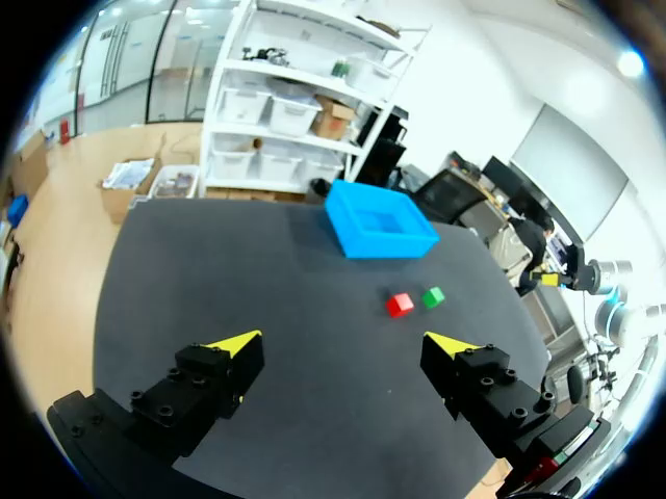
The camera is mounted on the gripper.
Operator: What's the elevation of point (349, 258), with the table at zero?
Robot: Approx. 0 cm
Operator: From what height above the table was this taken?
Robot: Approx. 27 cm
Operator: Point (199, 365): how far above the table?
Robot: Approx. 17 cm
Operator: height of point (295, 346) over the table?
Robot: Approx. 0 cm
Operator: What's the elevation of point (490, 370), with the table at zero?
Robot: Approx. 22 cm
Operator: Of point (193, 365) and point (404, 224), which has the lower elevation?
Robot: Point (404, 224)
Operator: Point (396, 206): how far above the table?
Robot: Approx. 3 cm
